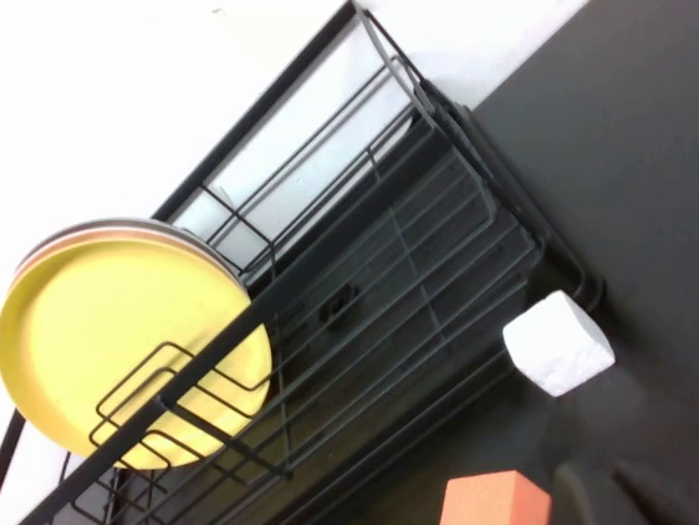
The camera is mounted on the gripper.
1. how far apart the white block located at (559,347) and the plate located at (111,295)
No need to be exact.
31 centimeters
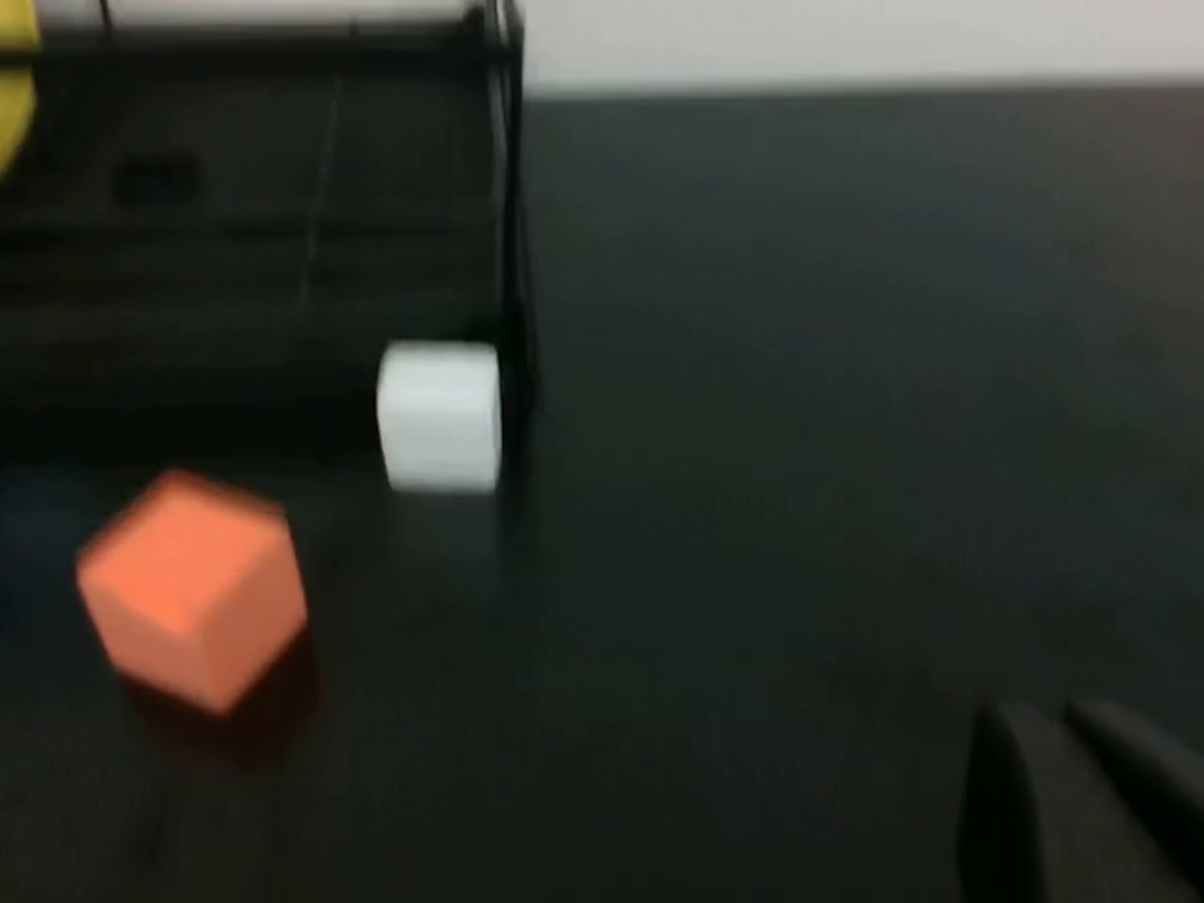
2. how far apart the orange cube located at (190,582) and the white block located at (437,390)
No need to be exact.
11 centimeters
